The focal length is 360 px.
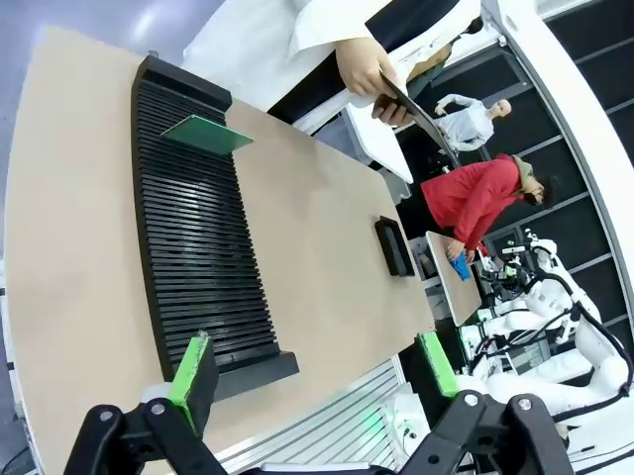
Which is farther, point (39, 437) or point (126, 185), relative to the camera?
point (126, 185)

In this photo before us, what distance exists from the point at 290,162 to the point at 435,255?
1473 mm

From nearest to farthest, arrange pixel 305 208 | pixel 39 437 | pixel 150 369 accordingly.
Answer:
1. pixel 39 437
2. pixel 150 369
3. pixel 305 208

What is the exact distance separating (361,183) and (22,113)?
3.027 feet

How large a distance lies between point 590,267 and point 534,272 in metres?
3.907

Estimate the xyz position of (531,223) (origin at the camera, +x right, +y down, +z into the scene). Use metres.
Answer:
(2.871, -0.264, 4.208)

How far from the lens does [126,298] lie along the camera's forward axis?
334 mm

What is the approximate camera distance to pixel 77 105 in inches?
13.94

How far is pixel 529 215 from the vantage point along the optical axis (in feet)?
13.870

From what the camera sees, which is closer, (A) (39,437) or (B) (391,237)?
(A) (39,437)

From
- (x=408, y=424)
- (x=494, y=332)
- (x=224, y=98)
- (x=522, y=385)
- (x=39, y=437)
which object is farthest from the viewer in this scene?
(x=494, y=332)

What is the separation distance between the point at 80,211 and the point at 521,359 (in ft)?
11.460

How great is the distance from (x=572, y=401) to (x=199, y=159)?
1031 mm

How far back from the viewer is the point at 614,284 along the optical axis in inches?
136.68

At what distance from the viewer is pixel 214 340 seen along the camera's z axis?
39.7cm

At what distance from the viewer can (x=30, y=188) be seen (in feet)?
0.922

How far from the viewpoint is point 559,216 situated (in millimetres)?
3977

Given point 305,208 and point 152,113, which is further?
point 305,208

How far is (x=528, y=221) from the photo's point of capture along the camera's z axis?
423.4 cm

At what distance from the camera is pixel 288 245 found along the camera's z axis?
0.645 meters

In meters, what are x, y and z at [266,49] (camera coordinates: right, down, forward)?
(-0.110, -0.427, 0.711)

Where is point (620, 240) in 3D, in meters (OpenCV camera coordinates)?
(3.698, -0.023, 3.243)

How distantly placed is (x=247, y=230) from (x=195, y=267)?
0.130 m
